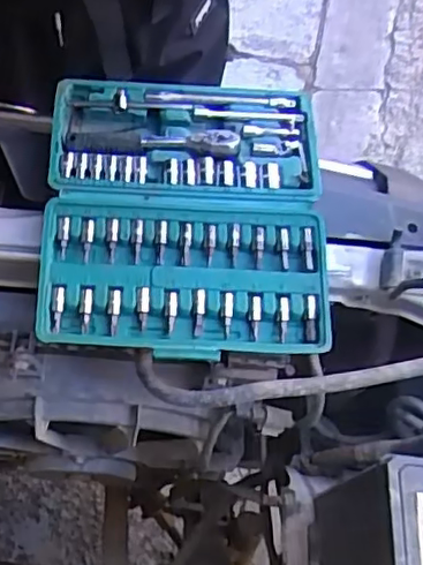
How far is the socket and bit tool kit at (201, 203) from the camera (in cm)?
57.4
